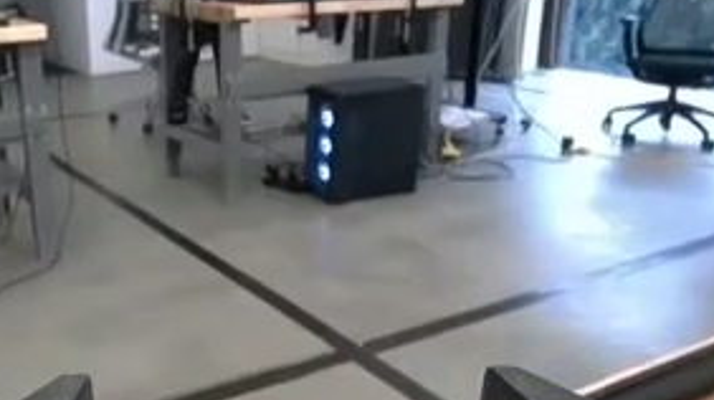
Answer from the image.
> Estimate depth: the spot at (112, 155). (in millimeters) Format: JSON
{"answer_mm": 4075}
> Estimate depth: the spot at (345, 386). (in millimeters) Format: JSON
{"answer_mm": 2087}
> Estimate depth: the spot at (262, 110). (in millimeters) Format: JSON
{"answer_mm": 3858}
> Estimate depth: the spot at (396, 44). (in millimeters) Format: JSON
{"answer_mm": 3981}
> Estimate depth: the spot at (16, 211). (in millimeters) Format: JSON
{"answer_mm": 3113}
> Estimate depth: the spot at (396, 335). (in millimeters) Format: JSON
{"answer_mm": 2376}
